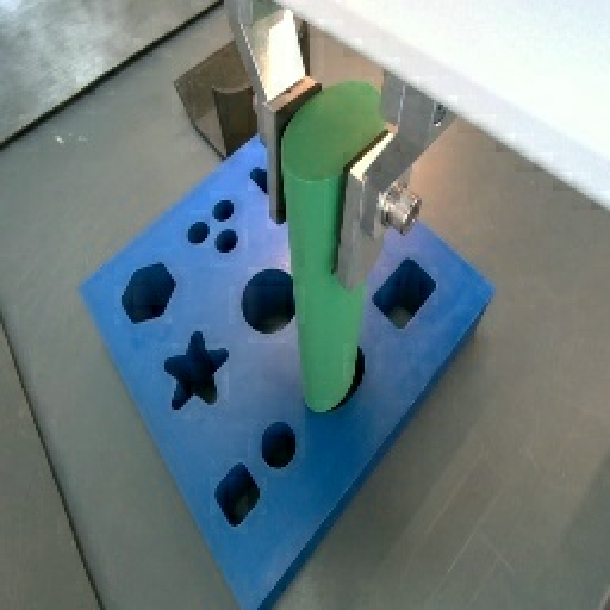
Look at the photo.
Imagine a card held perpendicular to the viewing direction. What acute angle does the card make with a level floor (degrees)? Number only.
32
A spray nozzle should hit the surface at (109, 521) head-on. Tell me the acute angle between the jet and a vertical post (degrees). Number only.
0
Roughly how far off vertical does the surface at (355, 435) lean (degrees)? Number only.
90
